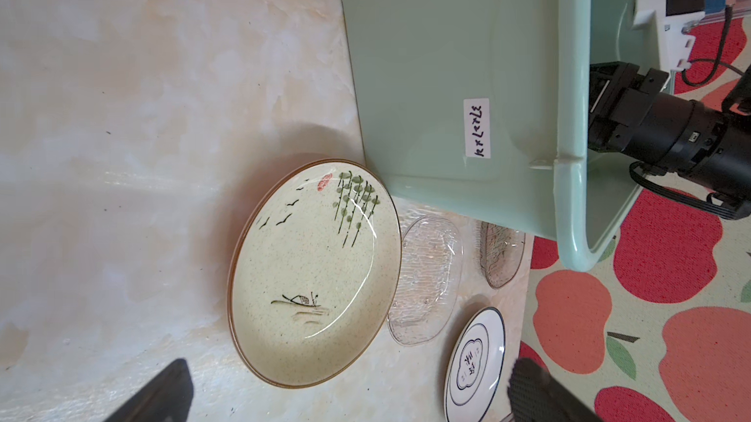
Is the mint-green plastic bin at (x=488, y=0) located at a straight-line distance greater than 0.3 meters from the gripper's fingertips? Reply YES or NO.
Answer:
NO
to avoid bumping into the cream plate at (x=318, y=250), should the gripper go left or right?
Answer:
Right
Using the wrist camera's axes, express the position of the white handwritten label at (x=475, y=105) relative to the cream plate at (x=318, y=250) as left/right, up/down and forward/back distances. Use m.
Answer:
0.113 meters right, 0.105 meters up, 0.080 meters back
